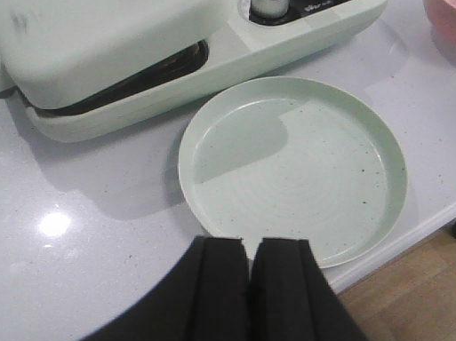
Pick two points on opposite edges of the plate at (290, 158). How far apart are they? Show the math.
Physical span ≈ 18.4 cm
Opposite edges: (178, 156), (406, 184)
Span in pixels = √((406 − 178)² + (184 − 156)²) = 230 px
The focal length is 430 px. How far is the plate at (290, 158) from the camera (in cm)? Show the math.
Depth = focal length × physical span ÷ span in pixels = 430 × 18.4 ÷ 230 = 34.4 cm
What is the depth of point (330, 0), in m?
0.404
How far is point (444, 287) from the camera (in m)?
1.132
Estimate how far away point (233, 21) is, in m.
0.380
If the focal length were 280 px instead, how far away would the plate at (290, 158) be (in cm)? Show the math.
Depth = focal length × physical span ÷ span in pixels = 280 × 18.4 ÷ 230 = 22.4 cm
